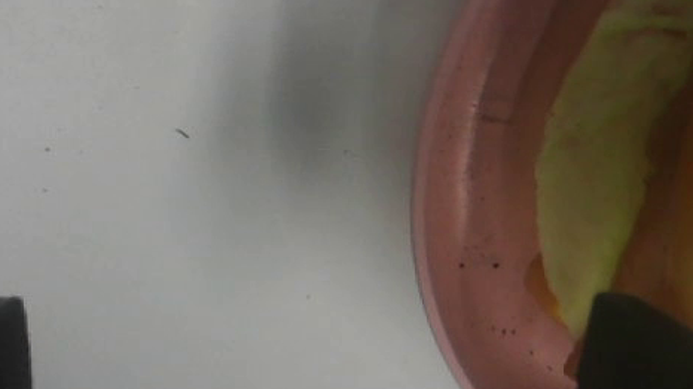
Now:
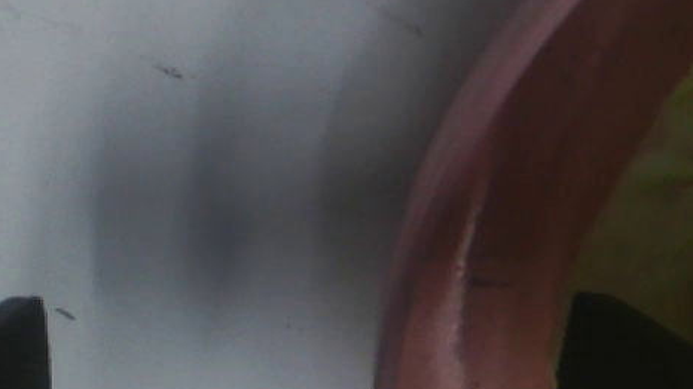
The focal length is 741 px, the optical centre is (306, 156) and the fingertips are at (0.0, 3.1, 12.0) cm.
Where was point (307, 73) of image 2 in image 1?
out of view
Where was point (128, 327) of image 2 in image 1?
[228, 147]
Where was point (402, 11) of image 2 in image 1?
out of view
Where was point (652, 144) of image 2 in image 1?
[615, 6]
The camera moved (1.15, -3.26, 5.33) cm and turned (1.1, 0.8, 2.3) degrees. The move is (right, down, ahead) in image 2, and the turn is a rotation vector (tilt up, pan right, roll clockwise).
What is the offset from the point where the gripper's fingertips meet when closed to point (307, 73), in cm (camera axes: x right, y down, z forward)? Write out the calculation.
In image 1: out of view, so can't triangulate
Depth by eye ≈ 13.7 cm
Right of the camera = (x - centre x) · depth / focal length = (307 - 306) · 13.7 / 741 = 0.0 cm
Down from the camera = (y - centre y) · depth / focal length = (73 - 156) · 13.7 / 741 = -1.5 cm
From the fingertips = (right, down, depth) - fingertips = (0.0, -1.5, 13.7) - (0.0, 3.1, 12.0) = (0.0, -4.6, 1.7) cm
Is that point where the fingertips would close? no
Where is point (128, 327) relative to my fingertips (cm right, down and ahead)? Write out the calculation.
In image 1: (228, 147)
Lens distortion: small
With the camera's turn undone = (228, 147) rotated by (-1.1, -0.8, -2.3) degrees = (218, 165)
Shift in y = 165 - 327 = -162 px
Pixels from centre = 165 - 156 = 9 px
Depth = (focal length · move down - pixels from centre · move ahead) / shift = (741 · (-3.26) - 9 · 5.33) / (-162) = (-2415.66 - 47.97) / (-162) = -2463.63 / (-162) = 15.2 cm
Right of the camera = (x - centre x) · depth / focal length = (128 - 306) · 15.2 / 741 = -3.7 cm
Down from the camera = (y - centre y) · depth / focal length = (327 - 156) · 15.2 / 741 = 3.5 cm
From the fingertips = (right, down, depth) - fingertips = (-3.7, 3.5, 15.2) - (0.0, 3.1, 12.0) = (-3.7, 0.4, 3.2) cm
Is that point where the fingertips would close? no
